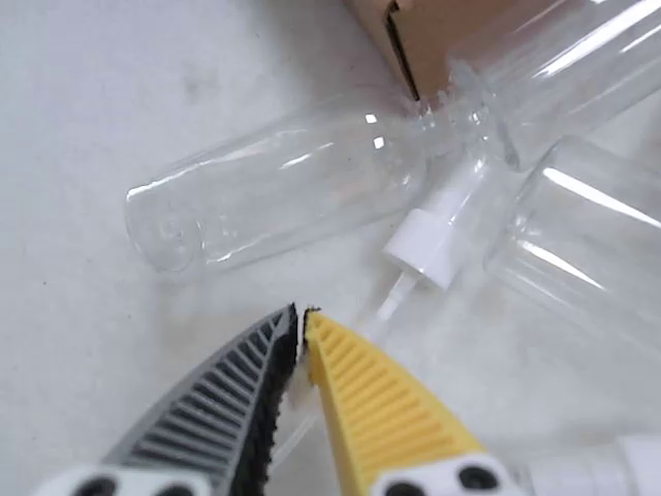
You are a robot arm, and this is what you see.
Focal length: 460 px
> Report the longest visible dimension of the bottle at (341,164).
12.4 cm
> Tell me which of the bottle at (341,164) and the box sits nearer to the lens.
The box
